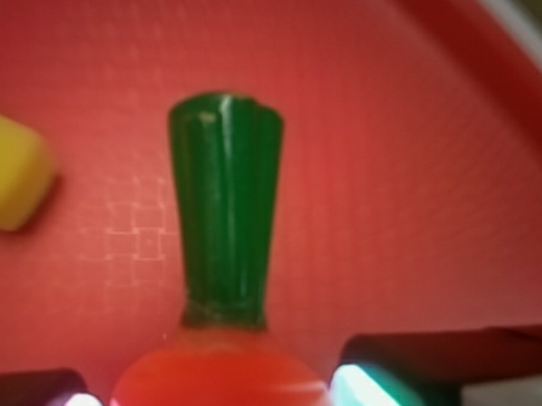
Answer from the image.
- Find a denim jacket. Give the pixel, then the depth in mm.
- I don't see any denim jacket in this image.
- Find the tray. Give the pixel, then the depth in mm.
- x=429, y=158, 157 mm
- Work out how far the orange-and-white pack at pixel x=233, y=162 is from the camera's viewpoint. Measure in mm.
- I don't see an orange-and-white pack.
